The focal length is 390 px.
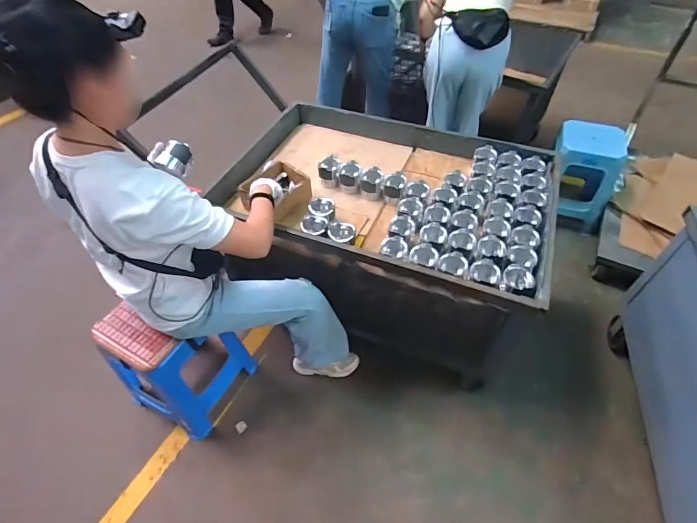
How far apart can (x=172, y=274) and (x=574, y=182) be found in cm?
230.1

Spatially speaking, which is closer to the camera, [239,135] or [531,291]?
[531,291]

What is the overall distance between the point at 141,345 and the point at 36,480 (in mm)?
917

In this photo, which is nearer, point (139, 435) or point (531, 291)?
point (531, 291)

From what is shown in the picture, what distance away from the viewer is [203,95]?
1944 millimetres

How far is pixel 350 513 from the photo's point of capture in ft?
4.11

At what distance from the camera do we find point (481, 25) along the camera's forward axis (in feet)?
4.80

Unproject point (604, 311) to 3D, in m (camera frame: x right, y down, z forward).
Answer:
(1.089, 0.215, 1.669)

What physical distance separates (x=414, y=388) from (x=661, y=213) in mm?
1398

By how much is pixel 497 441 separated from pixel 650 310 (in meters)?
0.68

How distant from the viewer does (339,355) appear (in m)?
1.55

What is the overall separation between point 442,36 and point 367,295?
1.09 meters

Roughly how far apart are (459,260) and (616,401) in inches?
33.59

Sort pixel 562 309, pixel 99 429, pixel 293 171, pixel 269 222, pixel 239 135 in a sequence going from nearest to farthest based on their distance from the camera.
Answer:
pixel 269 222 → pixel 293 171 → pixel 562 309 → pixel 99 429 → pixel 239 135

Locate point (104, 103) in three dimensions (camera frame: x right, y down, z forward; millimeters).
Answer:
(-469, -304, 754)

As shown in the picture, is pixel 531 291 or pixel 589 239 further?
pixel 589 239

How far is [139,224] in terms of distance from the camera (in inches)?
32.18

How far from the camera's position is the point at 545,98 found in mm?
2280

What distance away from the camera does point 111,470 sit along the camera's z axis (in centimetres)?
165.2

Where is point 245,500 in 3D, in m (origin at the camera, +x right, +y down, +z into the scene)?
(-0.345, 0.798, 1.309)

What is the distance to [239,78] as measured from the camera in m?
2.04

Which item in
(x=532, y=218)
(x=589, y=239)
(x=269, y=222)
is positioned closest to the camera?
(x=269, y=222)

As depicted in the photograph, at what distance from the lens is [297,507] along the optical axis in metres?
1.29
